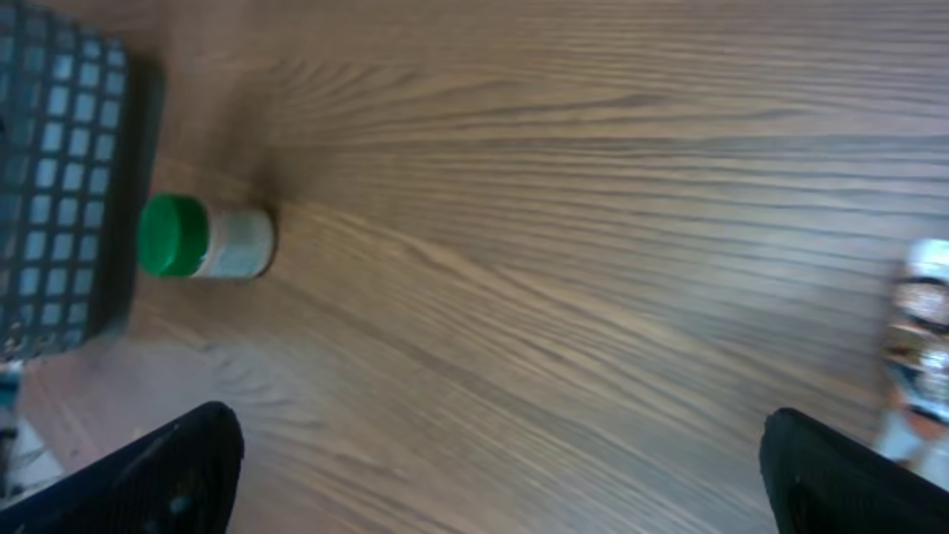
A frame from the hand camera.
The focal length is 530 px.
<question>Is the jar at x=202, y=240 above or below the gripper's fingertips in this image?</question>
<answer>above</answer>
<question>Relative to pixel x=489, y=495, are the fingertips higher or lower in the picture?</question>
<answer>higher</answer>
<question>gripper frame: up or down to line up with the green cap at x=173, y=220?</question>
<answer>down</answer>
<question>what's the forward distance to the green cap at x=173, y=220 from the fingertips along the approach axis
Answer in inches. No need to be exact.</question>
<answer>12 in</answer>
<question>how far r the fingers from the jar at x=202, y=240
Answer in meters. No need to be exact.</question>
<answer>0.39 m</answer>
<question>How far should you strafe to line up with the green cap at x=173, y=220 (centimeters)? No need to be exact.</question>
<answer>26 cm left</answer>
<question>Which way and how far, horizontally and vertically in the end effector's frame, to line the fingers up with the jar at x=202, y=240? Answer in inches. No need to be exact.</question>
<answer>9 in left, 4 in down</answer>
